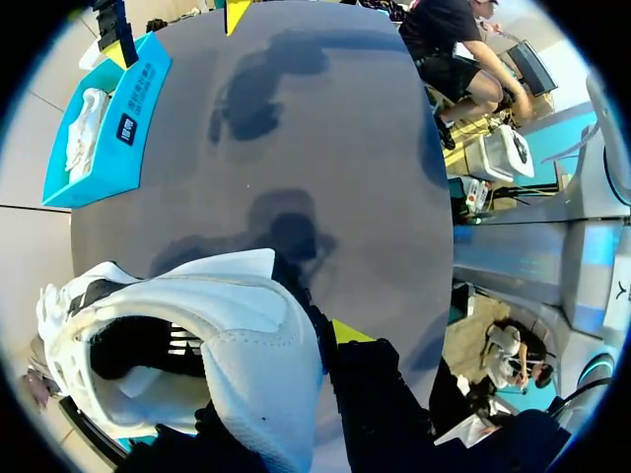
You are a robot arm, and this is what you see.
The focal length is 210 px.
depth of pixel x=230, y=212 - 33 cm.
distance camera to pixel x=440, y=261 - 37 cm.
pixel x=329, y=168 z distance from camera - 34 cm.
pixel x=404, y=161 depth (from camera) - 36 cm.
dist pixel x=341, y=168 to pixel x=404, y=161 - 13 cm.
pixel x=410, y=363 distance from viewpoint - 37 cm.
